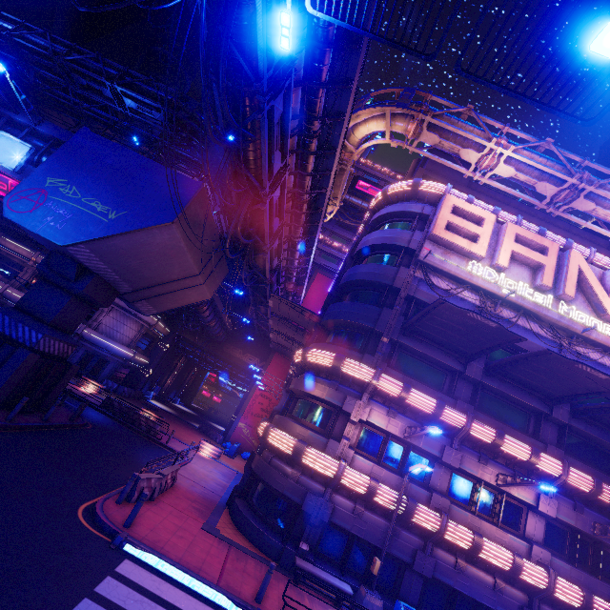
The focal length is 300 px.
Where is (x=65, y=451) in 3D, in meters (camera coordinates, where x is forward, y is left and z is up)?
(13.68, 10.75, -6.56)

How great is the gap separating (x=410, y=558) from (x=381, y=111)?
24182 mm

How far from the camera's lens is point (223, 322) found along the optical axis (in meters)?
37.5

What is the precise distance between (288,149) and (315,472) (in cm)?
1560

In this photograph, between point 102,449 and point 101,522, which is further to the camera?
point 102,449

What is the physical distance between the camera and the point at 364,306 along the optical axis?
59.1 feet

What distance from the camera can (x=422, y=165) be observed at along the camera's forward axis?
26812mm

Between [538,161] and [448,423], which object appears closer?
[448,423]

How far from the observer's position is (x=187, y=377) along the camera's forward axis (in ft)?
185

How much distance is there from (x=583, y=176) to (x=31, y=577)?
27828 millimetres

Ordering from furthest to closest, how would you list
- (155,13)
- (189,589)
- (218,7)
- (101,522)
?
(155,13), (101,522), (189,589), (218,7)

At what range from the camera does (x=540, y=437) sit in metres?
16.4

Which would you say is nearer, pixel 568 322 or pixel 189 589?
pixel 189 589

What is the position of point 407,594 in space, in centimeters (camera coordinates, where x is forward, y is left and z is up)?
(1345, -452, -1275)

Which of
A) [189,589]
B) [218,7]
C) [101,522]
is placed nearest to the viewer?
[218,7]

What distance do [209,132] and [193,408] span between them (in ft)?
202

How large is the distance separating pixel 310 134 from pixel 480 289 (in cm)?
1287

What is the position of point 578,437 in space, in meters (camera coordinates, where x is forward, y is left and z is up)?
(16.77, -15.01, -7.26)

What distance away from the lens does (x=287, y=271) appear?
99.1 ft

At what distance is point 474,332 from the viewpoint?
1464 cm

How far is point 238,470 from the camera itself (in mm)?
27094

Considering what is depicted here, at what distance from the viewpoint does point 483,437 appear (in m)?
15.0

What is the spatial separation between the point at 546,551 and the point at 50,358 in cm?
2604
